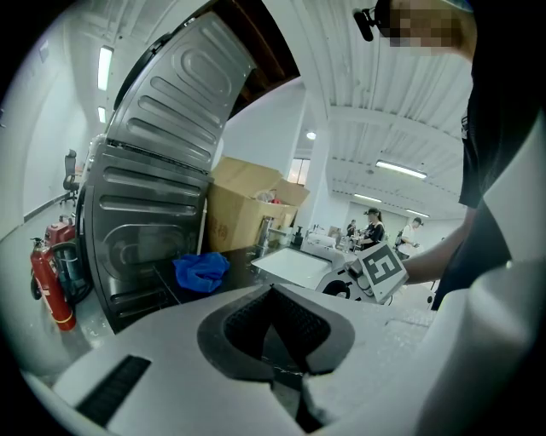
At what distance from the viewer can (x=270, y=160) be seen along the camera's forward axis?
1.38 metres

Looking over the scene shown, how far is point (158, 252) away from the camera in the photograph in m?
0.45

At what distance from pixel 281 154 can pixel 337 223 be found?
4.58 metres

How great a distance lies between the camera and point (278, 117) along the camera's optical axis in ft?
4.48

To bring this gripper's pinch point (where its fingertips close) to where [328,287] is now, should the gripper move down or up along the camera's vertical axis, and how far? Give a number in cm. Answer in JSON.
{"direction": "down", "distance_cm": 9.3}

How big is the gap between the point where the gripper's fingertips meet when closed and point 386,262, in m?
0.18

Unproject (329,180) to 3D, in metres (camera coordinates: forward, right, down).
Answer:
(4.709, 2.250, -1.511)

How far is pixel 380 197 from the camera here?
12.807 ft

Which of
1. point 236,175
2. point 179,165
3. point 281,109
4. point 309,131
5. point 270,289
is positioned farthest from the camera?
point 309,131

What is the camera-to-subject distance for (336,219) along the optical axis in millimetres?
5019

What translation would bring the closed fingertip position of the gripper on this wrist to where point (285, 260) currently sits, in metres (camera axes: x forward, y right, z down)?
(0.476, 0.052, 0.144)

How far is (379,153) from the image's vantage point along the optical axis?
226.6 cm

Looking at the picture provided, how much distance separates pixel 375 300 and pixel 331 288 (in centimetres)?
9.3

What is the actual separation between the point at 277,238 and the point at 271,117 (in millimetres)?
1535

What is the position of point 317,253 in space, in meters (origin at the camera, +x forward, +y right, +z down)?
(0.833, 0.308, 0.240)

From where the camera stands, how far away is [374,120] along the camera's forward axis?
4.417 ft

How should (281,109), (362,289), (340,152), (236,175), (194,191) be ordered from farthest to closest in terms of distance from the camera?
1. (340,152)
2. (281,109)
3. (236,175)
4. (194,191)
5. (362,289)

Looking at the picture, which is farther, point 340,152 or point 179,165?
point 340,152

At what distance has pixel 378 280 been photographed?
6.29 inches

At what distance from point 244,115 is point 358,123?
6.441ft

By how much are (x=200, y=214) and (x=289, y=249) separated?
556 millimetres

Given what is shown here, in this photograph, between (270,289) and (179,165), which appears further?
(179,165)

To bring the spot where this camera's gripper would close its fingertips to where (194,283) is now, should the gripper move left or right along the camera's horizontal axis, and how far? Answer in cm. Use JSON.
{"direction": "left", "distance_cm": 17.7}

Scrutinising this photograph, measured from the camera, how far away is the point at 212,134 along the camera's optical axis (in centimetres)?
53.2

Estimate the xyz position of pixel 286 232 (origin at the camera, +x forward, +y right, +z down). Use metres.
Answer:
(0.618, 0.066, 0.071)

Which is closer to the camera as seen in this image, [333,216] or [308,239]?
[308,239]

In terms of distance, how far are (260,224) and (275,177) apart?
26.6 cm
